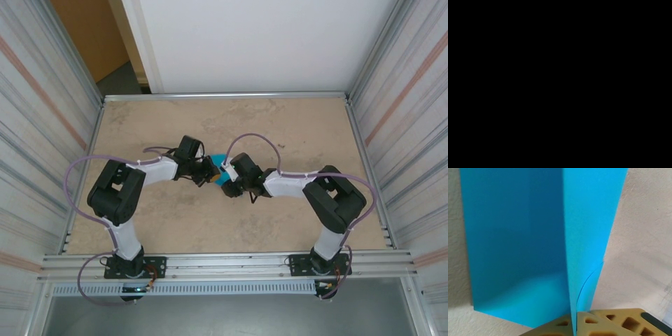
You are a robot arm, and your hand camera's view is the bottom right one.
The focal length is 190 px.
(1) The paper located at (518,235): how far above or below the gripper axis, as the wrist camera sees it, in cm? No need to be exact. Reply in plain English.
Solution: To bring the jaws onto the paper located at (518,235) vertically in the wrist view, the gripper should travel 4 cm up.
